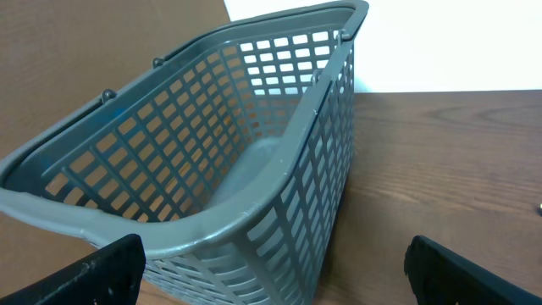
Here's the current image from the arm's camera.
Is the grey basket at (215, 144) inside 0.32 m of the manipulator's finger tips? (yes/no)
Answer:
no
